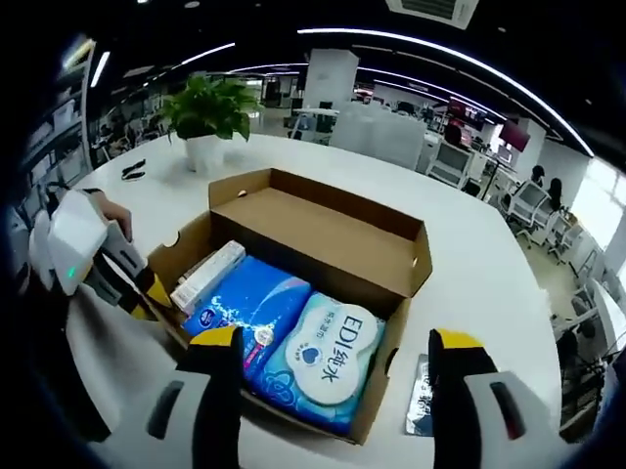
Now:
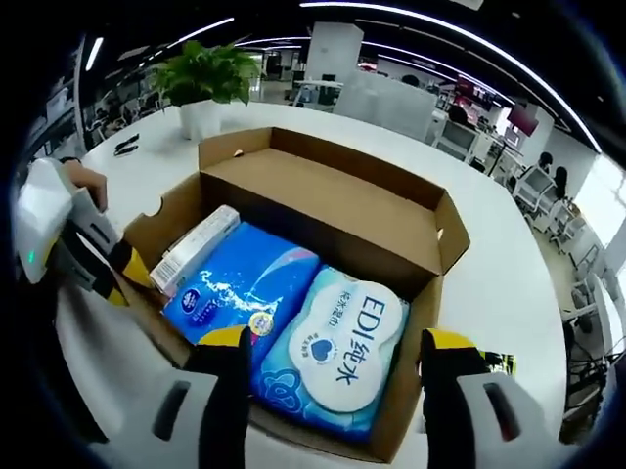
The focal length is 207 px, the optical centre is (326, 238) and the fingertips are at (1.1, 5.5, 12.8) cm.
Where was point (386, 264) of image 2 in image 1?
[365, 289]
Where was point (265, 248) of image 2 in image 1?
[267, 278]
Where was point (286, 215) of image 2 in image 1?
[283, 251]
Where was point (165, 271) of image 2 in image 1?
[185, 294]
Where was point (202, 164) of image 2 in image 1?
[212, 204]
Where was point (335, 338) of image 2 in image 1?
[321, 346]
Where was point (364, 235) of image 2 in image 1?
[345, 268]
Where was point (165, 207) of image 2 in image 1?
[181, 240]
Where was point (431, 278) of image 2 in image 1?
[401, 300]
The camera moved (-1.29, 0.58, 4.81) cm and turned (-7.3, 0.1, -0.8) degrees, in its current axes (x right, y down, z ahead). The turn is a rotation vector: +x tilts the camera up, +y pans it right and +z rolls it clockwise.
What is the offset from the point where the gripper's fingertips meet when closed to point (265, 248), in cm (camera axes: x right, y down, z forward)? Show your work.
In image 1: (267, 278)
Lens distortion: small
Without the rotation = (267, 278) rotated by (7.3, -0.1, 0.8) degrees = (267, 250)
Disparity in x = 267 - 265 = 2 px, too small to triangulate
Depth: about 19.2 cm
Right of the camera: about -5.9 cm
Down from the camera: about 1.0 cm
Offset = (right, down, depth) - fingertips = (-5.9, 1.0, 19.2) - (1.1, 5.5, 12.8) = (-7.0, -4.5, 6.4) cm
Is that point where the fingertips would close? no
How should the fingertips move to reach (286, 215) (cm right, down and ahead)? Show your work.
In image 1: (283, 251)
Lens distortion: small
Without the rotation = (283, 251) rotated by (7.3, -0.1, 0.8) degrees = (283, 224)
Disparity in y = 224 - 215 = 9 px, too small to triangulate
Depth: about 19.1 cm
Right of the camera: about -3.9 cm
Down from the camera: about -2.2 cm
Offset = (right, down, depth) - fingertips = (-3.9, -2.2, 19.1) - (1.1, 5.5, 12.8) = (-5.0, -7.7, 6.3) cm
Is that point where the fingertips would close? no
